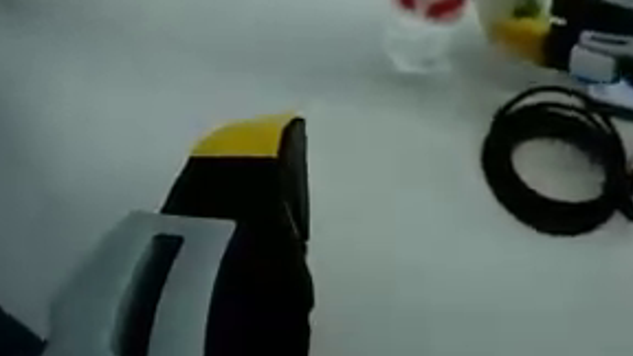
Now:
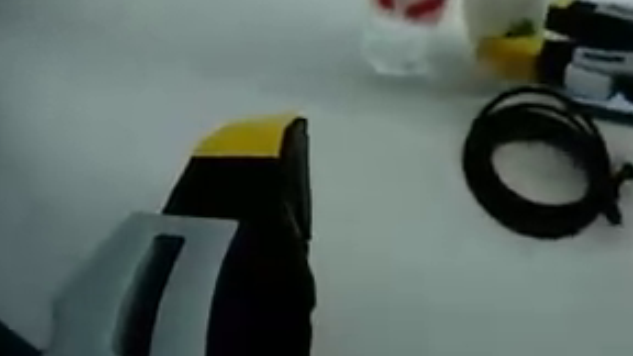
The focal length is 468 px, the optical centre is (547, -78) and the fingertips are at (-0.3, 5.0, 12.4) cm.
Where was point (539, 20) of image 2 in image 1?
[546, 6]
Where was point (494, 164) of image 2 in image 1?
[514, 162]
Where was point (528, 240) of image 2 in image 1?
[543, 237]
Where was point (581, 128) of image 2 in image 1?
[598, 126]
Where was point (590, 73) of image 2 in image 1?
[594, 54]
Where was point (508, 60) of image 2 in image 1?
[514, 42]
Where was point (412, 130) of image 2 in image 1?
[430, 128]
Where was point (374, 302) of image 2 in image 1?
[381, 299]
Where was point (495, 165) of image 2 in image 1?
[514, 163]
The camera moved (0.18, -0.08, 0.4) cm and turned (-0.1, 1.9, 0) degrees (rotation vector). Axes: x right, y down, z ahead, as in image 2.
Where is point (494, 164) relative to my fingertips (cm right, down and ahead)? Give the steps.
In image 1: (514, 162)
Lens distortion: too large to triangulate
Estimated depth ≈ 28.3 cm
Right of the camera ≈ -3.5 cm
Down from the camera ≈ 16.3 cm
Offset = (right, down, depth) − fingertips = (-3.5, 16.3, 28.3) − (-0.3, 5.0, 12.4) = (-3.2, 11.3, 15.9) cm
Would the fingertips close on that exact spot? no
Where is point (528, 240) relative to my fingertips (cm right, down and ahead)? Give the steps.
In image 1: (543, 237)
Lens distortion: too large to triangulate
Estimated depth ≈ 24.2 cm
Right of the camera ≈ -1.2 cm
Down from the camera ≈ 19.8 cm
Offset = (right, down, depth) − fingertips = (-1.2, 19.8, 24.2) − (-0.3, 5.0, 12.4) = (-0.9, 14.8, 11.8) cm
Would the fingertips close on that exact spot? no
